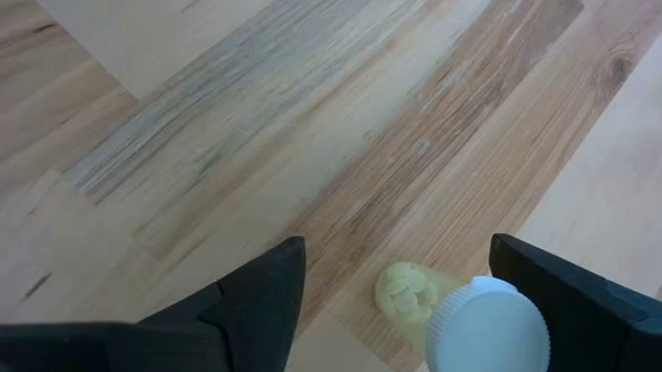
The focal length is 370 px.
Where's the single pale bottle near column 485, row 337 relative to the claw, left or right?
From what I can see, right.

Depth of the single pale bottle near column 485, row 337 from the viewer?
Somewhere near 6.9 centimeters.

